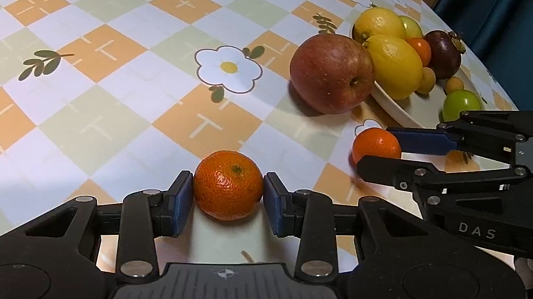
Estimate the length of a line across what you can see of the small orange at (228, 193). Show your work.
True span ≈ 3.5 cm
Endpoints: (228, 150), (228, 220)
Span in pixels = 220 - 150 = 70 px
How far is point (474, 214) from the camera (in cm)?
9.9
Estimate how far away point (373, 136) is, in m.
0.187
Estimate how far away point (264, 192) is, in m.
0.145
